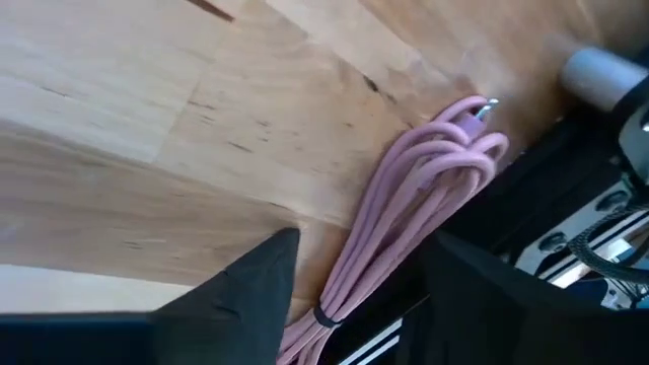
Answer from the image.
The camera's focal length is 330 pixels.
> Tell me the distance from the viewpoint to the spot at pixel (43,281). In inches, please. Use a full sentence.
Measured from the camera, the spot at pixel (43,281) is 3.5 inches away.
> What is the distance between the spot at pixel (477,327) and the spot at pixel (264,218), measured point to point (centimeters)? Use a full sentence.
The Euclidean distance from the spot at pixel (477,327) to the spot at pixel (264,218) measures 6.0 centimeters.
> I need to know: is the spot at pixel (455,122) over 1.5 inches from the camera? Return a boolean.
True
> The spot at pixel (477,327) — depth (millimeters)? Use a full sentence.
The spot at pixel (477,327) appears at a camera distance of 72 millimeters.
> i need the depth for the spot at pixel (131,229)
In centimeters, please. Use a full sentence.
From the viewpoint of this photo, the spot at pixel (131,229) is 8.5 centimeters away.
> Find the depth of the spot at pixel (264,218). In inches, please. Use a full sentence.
The distance between the lens and the spot at pixel (264,218) is 3.7 inches.
